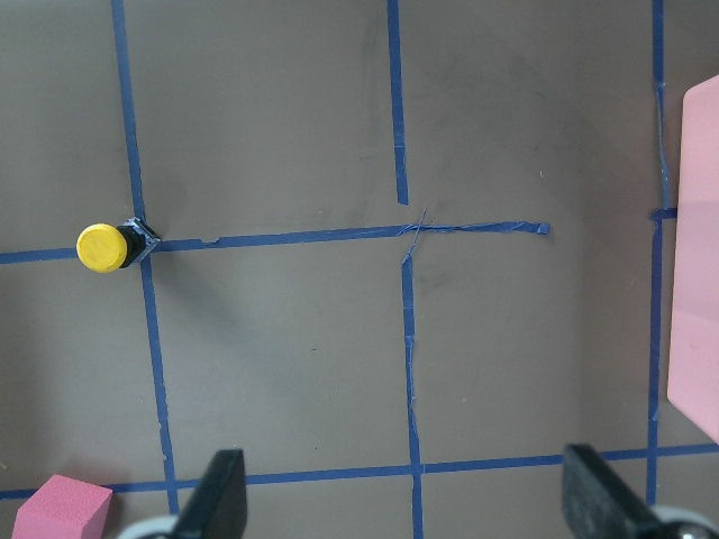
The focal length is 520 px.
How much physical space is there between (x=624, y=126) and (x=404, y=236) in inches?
8.65

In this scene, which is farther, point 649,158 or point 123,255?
point 649,158

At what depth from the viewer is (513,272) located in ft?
1.595

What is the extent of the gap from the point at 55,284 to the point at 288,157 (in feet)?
0.812

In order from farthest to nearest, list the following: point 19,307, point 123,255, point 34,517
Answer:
point 19,307, point 34,517, point 123,255

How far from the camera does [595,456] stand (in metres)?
0.136

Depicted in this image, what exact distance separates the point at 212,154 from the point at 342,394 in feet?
0.832

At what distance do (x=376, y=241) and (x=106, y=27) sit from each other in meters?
0.302

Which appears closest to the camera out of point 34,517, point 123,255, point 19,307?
point 123,255

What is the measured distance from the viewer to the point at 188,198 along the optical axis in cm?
47.4

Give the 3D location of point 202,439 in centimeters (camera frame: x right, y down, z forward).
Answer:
(-15.4, 16.4, 50.6)

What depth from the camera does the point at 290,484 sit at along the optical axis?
514 millimetres

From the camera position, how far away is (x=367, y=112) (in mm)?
465

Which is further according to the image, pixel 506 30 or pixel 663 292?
pixel 663 292

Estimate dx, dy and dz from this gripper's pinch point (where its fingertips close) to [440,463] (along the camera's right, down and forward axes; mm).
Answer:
(66, 131, 352)

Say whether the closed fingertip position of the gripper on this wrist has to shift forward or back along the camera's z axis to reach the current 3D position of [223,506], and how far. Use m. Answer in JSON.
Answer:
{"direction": "back", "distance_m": 0.037}

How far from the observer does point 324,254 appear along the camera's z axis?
48.2 cm

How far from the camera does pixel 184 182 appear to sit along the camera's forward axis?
472 mm

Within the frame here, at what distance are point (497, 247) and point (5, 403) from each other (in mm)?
493

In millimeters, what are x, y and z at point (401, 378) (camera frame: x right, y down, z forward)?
(39, 103, 500)

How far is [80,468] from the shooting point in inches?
20.07

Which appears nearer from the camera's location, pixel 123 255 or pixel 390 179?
pixel 123 255

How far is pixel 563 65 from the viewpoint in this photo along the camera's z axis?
1.512ft

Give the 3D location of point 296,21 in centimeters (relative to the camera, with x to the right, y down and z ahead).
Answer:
(-5.7, -21.7, 45.4)

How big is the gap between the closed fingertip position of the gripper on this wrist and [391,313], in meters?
0.331

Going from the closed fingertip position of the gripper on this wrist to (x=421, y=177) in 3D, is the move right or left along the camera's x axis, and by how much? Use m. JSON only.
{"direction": "right", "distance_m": 0.043}

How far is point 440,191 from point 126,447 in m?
0.389
